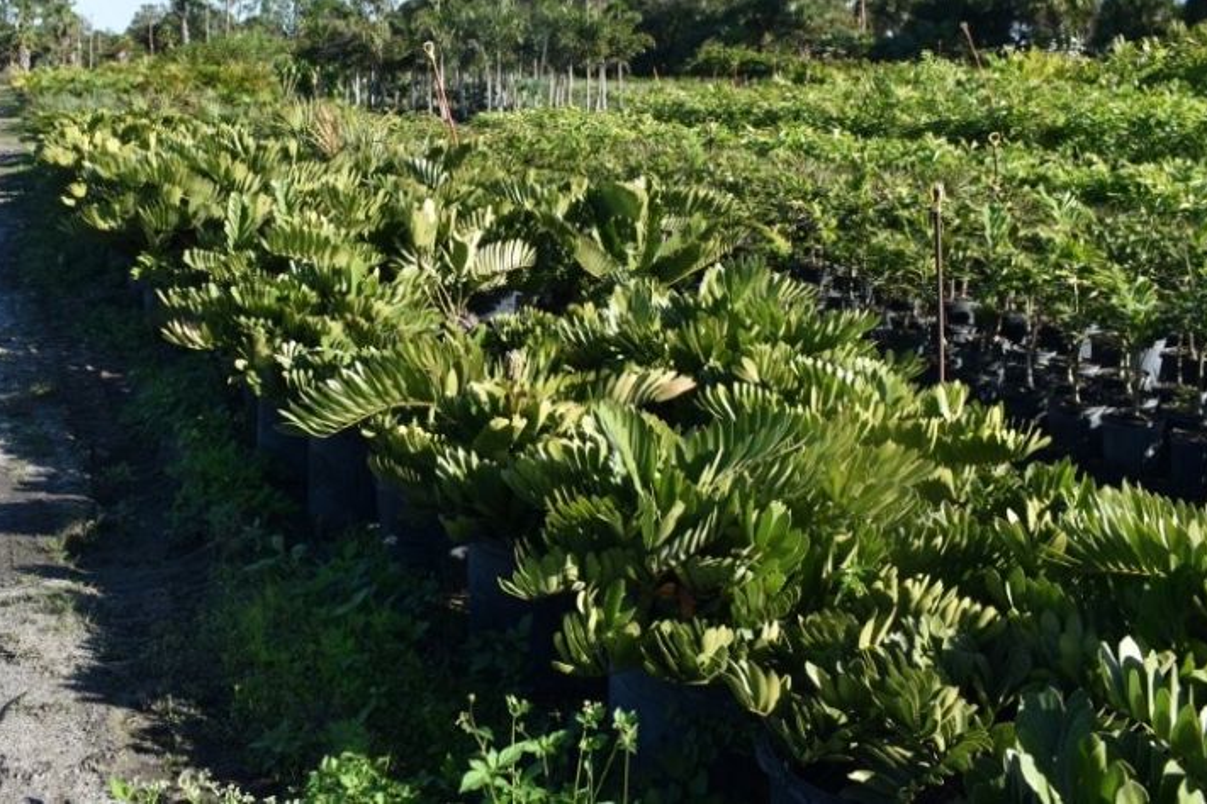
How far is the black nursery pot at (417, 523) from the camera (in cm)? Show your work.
Edge pixels: (374, 498), (450, 563)
True size ≈ 36.8 cm
Apparent size = √((450 − 374)² + (563 − 498)²) = 100 px
Focal length ≈ 1270 px
Distance = focal length × true size ÷ apparent size = 1270 × 36.8 ÷ 100 = 467.4 cm
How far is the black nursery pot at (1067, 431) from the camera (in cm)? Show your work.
Edge pixels: (1073, 402), (1073, 459)
True size ≈ 27.7 cm
Apparent size = 459 − 402 = 57 px
Distance = focal length × true size ÷ apparent size = 1270 × 27.7 ÷ 57 = 617.2 cm
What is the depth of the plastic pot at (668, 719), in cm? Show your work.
Edge pixels: (607, 702), (729, 702)
True size ≈ 29.5 cm
Apparent size = 729 − 607 = 122 px
Distance = focal length × true size ÷ apparent size = 1270 × 29.5 ÷ 122 = 307.1 cm
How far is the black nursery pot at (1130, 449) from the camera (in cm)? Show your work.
Edge pixels: (1130, 413), (1130, 478)
True size ≈ 30.0 cm
Apparent size = 478 − 413 = 65 px
Distance = focal length × true size ÷ apparent size = 1270 × 30.0 ÷ 65 = 586.2 cm
